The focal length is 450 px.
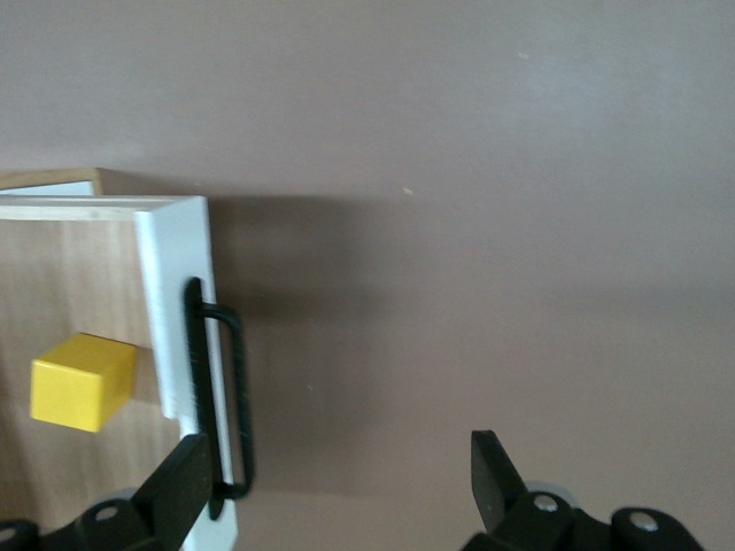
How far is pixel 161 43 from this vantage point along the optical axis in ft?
1.340

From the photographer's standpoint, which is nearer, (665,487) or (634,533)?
(634,533)

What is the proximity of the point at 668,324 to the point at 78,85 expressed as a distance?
623 mm

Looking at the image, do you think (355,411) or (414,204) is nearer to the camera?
(414,204)

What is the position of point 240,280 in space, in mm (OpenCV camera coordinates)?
(-136, 4, 467)

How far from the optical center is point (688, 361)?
1.454ft

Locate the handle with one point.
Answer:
(219, 392)

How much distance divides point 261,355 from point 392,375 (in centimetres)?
14.6

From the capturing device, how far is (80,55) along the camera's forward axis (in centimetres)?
41.9

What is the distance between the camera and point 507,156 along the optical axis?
16.00 inches

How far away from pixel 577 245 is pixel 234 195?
337 mm

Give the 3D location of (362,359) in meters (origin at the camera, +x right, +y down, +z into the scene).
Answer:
(-0.009, 0.089, 0.481)

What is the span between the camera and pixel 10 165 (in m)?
0.455

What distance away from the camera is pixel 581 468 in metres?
0.491

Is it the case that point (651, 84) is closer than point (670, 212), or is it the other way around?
point (651, 84)

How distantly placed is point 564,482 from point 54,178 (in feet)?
1.981

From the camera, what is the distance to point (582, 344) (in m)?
0.450

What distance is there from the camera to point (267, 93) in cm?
41.2
